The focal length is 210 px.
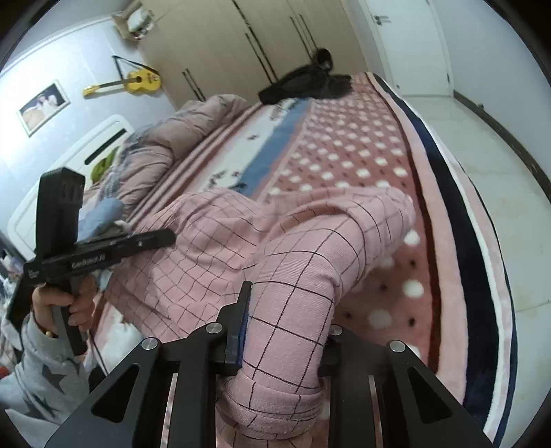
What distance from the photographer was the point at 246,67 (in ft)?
4.940

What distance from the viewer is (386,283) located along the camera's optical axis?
17.3 centimetres

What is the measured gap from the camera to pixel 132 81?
4.645 ft

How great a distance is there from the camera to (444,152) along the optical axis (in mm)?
264

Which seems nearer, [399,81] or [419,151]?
[419,151]

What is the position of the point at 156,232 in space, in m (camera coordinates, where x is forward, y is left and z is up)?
(0.204, 0.122, 0.003)

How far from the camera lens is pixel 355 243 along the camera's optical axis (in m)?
0.097

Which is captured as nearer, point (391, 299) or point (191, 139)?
point (391, 299)

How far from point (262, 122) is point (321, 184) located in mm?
559

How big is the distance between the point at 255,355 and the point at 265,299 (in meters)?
0.026

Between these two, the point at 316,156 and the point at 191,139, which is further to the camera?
the point at 191,139

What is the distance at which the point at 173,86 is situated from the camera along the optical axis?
1.795m

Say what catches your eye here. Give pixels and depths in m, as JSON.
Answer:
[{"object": "pants", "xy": [292, 275], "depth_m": 0.093}, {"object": "pink duvet", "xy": [165, 145], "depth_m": 0.892}]

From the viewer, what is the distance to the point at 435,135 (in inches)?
12.15

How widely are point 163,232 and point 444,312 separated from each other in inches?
11.19

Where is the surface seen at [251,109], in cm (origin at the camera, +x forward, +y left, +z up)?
(103.8, 10.4, 70.5)

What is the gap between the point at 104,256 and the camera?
0.149m
